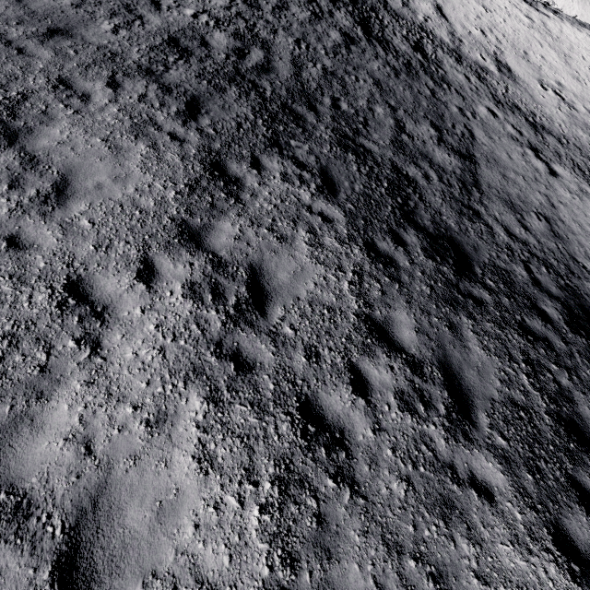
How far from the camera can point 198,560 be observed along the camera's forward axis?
10.8 ft

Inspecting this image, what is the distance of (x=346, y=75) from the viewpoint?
12.1 meters

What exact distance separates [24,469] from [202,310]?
2.84 meters

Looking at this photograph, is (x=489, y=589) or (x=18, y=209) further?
(x=18, y=209)

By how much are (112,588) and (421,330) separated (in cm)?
583

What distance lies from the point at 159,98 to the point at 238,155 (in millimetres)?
2649

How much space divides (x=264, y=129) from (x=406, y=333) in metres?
6.85

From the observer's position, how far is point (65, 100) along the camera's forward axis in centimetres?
672

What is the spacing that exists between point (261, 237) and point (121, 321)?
3075 mm

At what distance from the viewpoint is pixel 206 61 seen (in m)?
9.35

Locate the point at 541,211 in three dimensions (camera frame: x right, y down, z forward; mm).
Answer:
(9430, -3190, 11281)

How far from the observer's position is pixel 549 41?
22.5 meters

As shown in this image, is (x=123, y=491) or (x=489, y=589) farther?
(x=489, y=589)

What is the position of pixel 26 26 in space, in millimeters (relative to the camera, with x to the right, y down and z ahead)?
(-6900, -6900, 7574)

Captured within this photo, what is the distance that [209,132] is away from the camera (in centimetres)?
765

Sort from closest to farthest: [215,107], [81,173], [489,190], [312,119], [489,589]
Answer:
1. [489,589]
2. [81,173]
3. [215,107]
4. [312,119]
5. [489,190]

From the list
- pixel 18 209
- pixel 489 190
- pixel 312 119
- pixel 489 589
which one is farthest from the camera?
pixel 489 190

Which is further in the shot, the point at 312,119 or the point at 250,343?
the point at 312,119

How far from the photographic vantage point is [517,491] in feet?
15.1

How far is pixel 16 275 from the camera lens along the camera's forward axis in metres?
4.51

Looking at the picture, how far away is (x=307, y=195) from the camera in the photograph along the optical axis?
24.3ft

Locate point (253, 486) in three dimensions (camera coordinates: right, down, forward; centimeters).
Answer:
(-54, 244, 377)

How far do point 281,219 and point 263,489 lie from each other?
5.13 m
